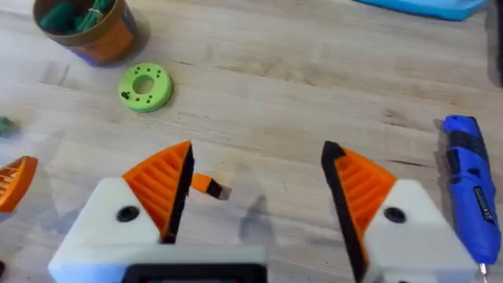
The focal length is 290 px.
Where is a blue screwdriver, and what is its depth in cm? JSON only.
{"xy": [471, 189], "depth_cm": 38.2}
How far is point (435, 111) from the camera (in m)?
0.461
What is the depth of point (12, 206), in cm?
29.0
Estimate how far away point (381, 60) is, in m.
0.496
